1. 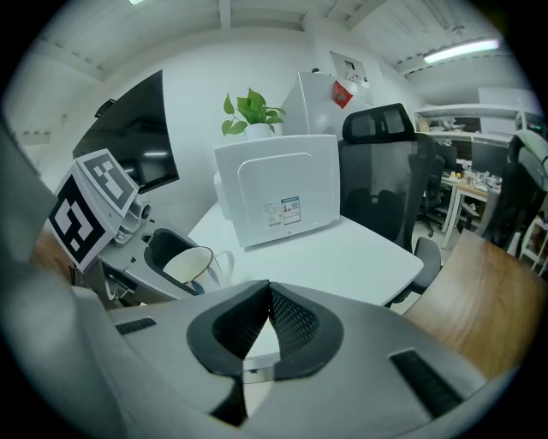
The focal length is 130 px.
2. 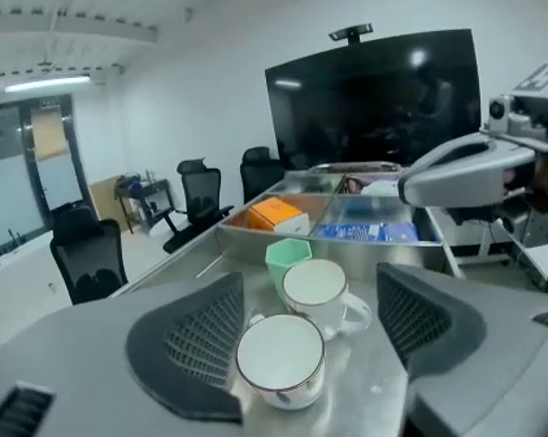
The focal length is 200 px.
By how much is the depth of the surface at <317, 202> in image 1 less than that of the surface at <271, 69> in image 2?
692 mm.
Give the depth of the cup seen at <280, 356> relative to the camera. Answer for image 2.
162 mm.
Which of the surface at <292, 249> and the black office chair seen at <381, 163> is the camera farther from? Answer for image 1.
The black office chair seen at <381, 163>.
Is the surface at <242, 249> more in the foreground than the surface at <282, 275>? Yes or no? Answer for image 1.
No.
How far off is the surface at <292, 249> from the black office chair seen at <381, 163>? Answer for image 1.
601 mm.
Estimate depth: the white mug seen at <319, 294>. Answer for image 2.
209 mm.
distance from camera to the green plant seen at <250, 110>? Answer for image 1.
349 mm.
